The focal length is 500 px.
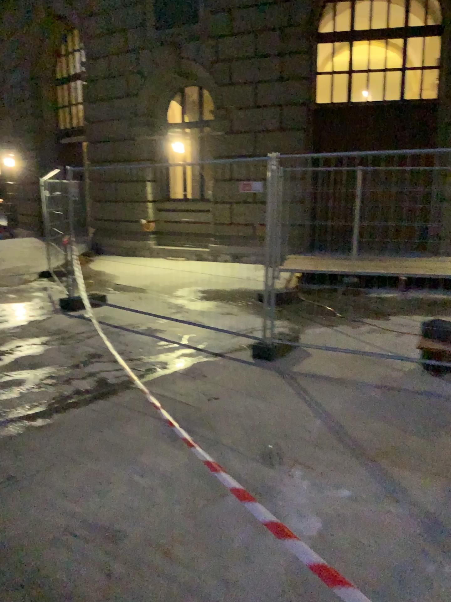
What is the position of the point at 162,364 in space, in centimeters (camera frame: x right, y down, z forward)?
(-60, 67, 477)

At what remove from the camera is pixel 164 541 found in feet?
7.43

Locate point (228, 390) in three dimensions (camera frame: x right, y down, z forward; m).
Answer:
(0.03, 0.79, 4.13)

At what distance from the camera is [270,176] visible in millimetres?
4668

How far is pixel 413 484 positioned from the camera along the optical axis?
2756 mm

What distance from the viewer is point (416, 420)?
3551 mm

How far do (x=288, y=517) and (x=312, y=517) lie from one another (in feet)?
0.38

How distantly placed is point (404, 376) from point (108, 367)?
267cm

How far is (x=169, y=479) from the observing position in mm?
2779

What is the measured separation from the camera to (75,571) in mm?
2078

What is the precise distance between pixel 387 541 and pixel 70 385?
110 inches

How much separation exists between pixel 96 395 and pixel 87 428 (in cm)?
59

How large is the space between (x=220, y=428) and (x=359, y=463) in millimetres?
952

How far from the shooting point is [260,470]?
288 centimetres

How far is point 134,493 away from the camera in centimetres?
263

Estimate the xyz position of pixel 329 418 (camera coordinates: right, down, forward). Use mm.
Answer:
(749, 891, 3588)

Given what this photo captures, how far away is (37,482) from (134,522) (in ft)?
2.25

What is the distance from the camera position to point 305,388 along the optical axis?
4172 mm
